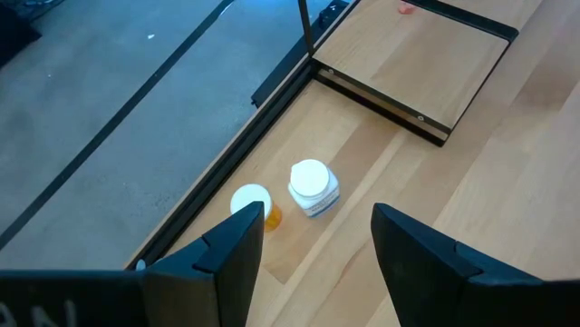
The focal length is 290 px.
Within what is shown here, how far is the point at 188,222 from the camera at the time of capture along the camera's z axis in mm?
387

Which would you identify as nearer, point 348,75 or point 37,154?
point 348,75

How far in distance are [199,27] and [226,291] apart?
6.426ft

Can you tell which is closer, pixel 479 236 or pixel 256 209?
pixel 256 209

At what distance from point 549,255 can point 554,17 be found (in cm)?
32.0

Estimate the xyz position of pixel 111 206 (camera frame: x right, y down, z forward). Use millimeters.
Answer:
(-880, 194, 1409)

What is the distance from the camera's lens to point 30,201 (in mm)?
1520

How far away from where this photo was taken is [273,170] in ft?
1.292

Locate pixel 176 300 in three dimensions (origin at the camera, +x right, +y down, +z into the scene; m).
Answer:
(-0.018, 0.020, 0.044)

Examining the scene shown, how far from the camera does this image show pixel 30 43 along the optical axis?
1.993m

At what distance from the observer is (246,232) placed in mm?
79

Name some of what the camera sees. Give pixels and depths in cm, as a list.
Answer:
- white-capped orange pill bottle [245, 194]: 31.6 cm
- white cap [312, 189]: 28.8 cm

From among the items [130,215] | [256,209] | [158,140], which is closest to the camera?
[256,209]

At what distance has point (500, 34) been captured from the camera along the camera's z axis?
0.201m

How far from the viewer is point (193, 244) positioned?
0.234 ft

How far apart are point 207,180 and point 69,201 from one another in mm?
1496

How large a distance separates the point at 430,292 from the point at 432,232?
17 millimetres

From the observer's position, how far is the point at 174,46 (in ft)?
5.664
